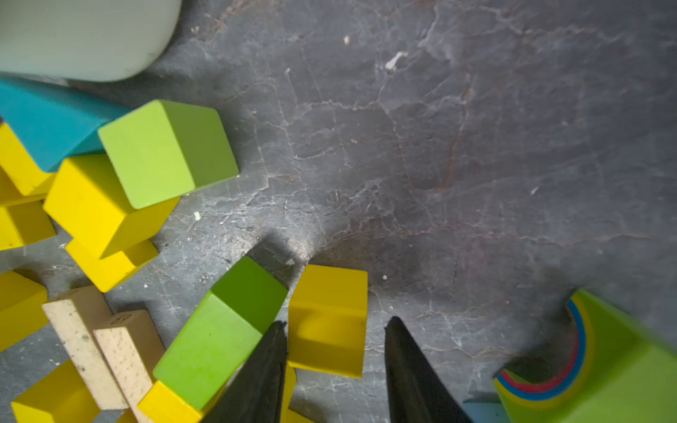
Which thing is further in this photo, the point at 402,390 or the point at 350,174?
the point at 350,174

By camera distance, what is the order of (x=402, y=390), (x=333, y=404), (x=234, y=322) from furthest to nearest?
(x=333, y=404) > (x=234, y=322) > (x=402, y=390)

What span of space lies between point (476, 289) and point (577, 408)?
44mm

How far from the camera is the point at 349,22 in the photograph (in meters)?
0.091

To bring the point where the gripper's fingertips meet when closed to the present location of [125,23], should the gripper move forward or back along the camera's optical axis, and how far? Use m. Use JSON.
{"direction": "back", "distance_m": 0.018}

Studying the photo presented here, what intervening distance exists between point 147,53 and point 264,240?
8.5 cm

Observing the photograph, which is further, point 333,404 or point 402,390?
point 333,404

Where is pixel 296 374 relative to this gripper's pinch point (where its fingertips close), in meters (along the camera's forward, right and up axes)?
(0.043, -0.022, -0.042)

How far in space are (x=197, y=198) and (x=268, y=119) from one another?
53 mm

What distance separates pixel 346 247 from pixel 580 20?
0.114 metres

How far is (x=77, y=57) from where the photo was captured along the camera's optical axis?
0.075 metres

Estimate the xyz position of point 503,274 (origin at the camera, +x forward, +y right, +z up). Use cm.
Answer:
(10.5, 7.6, -2.9)

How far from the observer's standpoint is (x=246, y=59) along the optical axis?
0.100 m

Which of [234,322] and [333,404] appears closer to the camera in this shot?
[234,322]

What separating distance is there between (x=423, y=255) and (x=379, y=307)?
34 mm

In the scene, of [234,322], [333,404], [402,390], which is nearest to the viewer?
[402,390]

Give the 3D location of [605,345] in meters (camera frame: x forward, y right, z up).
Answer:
(0.083, 0.096, -0.046)

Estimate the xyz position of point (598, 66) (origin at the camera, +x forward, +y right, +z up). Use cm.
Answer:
(8.2, 9.3, 4.5)

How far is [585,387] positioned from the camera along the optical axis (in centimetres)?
8.3

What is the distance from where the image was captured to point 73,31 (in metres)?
0.067

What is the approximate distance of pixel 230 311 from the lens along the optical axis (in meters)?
0.098

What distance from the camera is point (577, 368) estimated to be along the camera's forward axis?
0.286 feet

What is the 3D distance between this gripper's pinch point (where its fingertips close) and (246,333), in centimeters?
3.7

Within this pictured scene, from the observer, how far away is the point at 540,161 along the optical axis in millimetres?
92

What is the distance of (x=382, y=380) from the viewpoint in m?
0.130

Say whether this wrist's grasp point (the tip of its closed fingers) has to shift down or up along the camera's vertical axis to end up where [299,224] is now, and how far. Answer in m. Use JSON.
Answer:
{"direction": "up", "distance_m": 0.042}

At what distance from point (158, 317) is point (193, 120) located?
0.398 feet
